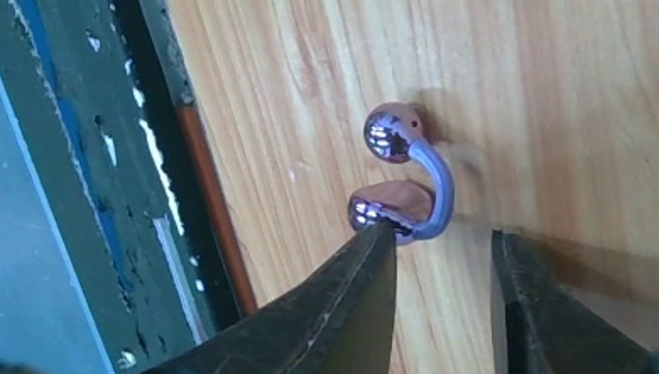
1. From the camera, how far is the spot at pixel (458, 198) (inches)?
6.1 inches
2. How far away does the spot at pixel (446, 193) sit from the point where this was shot (inches)?
5.9 inches
3. Depth to the spot at pixel (149, 55), please. Give it in inches.
10.0 inches
4. What depth does the camera see the spot at pixel (87, 117) at (inches)?
11.7 inches
5. depth check: the spot at pixel (269, 136) vs the spot at pixel (605, 19), which is farther
the spot at pixel (269, 136)
6. What distance is the spot at pixel (127, 222) from the camera at (inches)?
11.9 inches
